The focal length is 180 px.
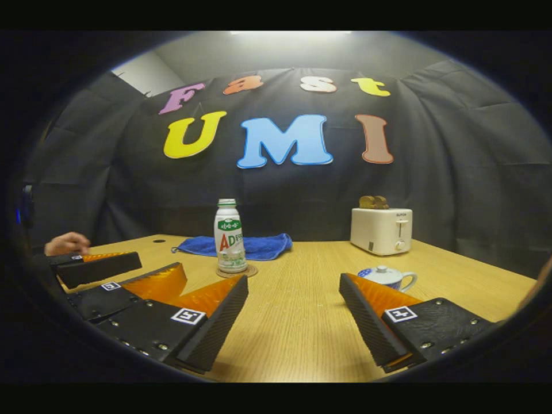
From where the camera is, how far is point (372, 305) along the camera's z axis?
7.8cm

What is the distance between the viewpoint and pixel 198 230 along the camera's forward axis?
71.5 cm

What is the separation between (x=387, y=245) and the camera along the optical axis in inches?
16.19

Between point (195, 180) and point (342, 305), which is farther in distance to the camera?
point (195, 180)

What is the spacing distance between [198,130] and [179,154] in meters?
0.162

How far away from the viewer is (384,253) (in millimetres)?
413

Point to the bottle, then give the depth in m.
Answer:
(230, 238), 0.362 m

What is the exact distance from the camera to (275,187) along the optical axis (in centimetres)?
67.5

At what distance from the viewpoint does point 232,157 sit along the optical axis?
0.689 meters

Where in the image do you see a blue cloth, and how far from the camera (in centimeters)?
[257, 246], 50.7 centimeters

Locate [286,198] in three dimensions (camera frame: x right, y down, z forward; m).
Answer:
(0.038, -0.039, 0.673)

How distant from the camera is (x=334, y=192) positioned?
0.657 metres

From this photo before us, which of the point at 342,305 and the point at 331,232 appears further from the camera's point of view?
the point at 331,232

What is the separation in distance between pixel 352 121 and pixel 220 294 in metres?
0.846

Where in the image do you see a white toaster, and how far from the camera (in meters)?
(381,230), 0.421 meters

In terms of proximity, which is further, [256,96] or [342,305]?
[256,96]

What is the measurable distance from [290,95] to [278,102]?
0.270ft

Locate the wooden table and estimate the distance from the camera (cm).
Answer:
[292,333], 15.2 cm

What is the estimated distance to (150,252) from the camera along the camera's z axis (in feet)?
1.506

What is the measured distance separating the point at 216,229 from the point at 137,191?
643mm

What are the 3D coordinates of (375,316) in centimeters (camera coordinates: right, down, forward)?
(5.5, 6.7, 6.3)
